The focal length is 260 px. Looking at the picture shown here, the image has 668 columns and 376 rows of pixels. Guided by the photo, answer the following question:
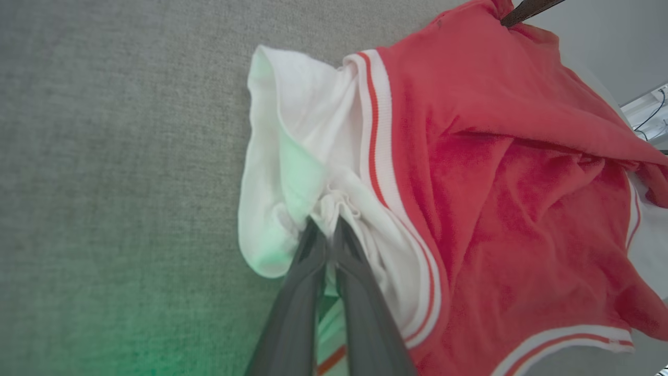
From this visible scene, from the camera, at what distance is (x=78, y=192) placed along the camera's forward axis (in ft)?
0.229

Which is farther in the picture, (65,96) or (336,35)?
(336,35)

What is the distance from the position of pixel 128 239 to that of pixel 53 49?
0.066m

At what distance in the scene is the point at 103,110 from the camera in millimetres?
77

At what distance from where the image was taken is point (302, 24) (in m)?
0.113

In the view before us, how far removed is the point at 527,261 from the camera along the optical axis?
0.417 feet

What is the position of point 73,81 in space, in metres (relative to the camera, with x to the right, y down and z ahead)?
(-0.081, -0.031, 0.076)

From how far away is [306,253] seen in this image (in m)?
0.078

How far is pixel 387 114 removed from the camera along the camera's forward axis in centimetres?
10.9

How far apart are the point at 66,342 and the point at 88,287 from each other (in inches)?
0.59

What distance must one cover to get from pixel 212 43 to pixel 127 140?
0.155 ft

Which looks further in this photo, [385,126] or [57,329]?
[385,126]

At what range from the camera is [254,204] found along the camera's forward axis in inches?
3.33

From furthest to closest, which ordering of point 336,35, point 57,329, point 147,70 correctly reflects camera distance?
point 336,35 > point 147,70 > point 57,329

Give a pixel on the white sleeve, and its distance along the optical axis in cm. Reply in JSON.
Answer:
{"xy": [292, 156], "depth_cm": 8.9}

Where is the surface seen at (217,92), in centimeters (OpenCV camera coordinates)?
(-4.1, -3.1, 9.1)

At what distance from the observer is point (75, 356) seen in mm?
62

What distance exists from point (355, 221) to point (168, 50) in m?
0.091
